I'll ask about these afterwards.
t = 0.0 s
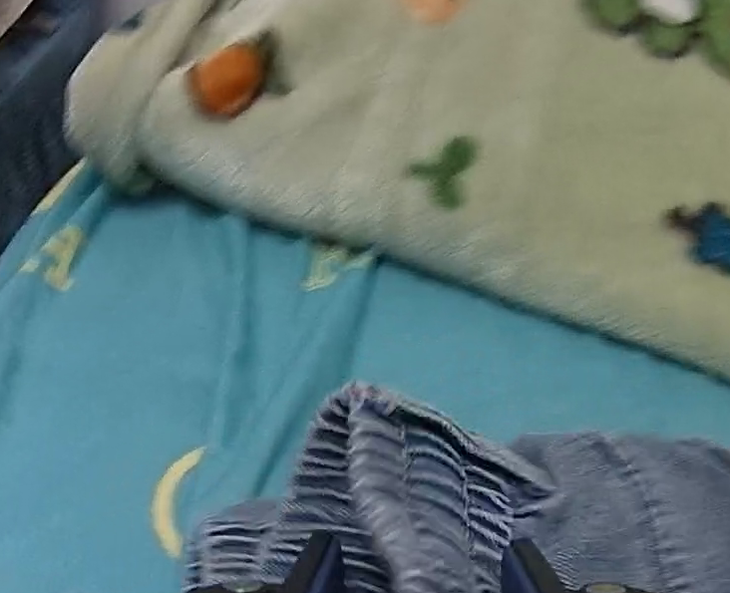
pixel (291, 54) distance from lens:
42.5 centimeters
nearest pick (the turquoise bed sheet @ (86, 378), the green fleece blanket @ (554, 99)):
The turquoise bed sheet
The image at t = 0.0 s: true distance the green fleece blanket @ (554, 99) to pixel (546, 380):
16.5 centimeters
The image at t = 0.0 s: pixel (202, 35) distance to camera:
44.6 centimeters
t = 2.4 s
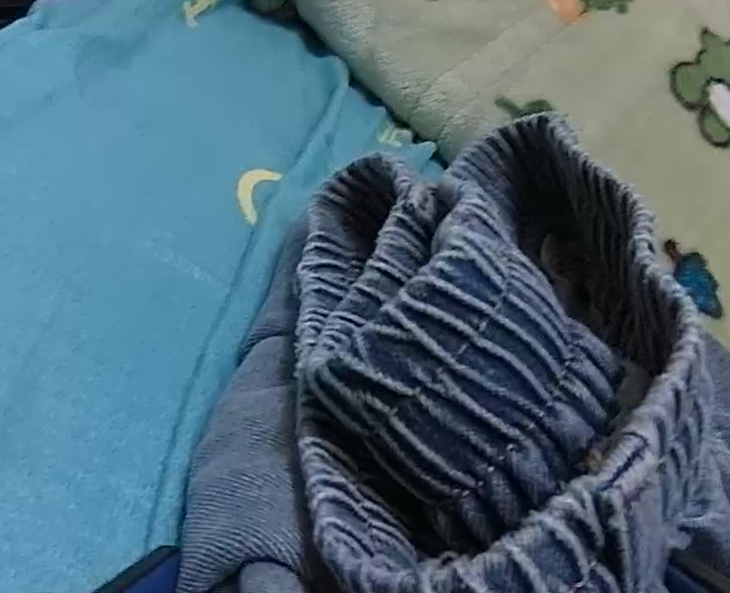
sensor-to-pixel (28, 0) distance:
63.3 centimeters
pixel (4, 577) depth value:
12.9 centimeters
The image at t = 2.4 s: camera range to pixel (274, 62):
43.9 centimeters
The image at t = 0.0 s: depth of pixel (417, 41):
42.7 centimeters
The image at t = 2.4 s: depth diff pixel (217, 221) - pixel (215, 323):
4.5 centimeters
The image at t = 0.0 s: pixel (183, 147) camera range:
41.5 centimeters
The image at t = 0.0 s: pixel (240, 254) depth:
40.1 centimeters
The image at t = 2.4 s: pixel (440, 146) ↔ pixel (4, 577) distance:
38.9 centimeters
